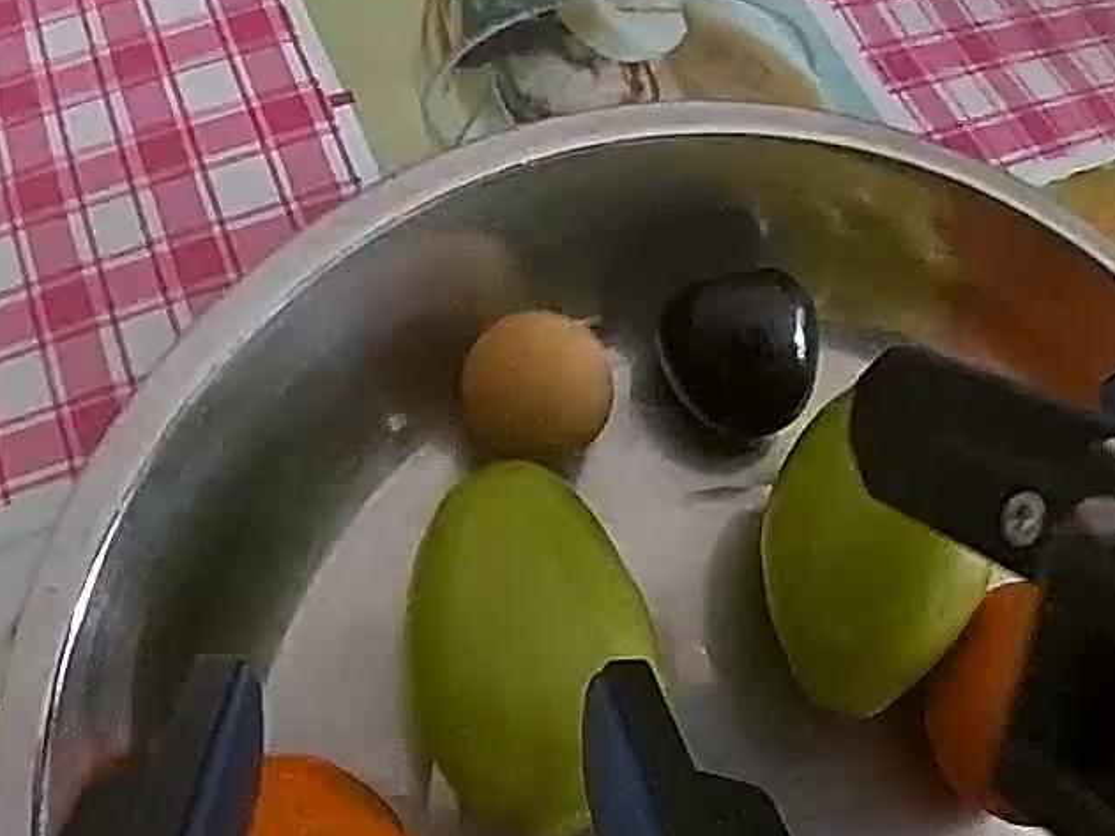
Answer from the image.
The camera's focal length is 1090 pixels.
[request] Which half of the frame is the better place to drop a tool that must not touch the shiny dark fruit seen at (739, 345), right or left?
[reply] left
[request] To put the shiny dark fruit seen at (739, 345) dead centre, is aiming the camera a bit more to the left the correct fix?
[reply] no
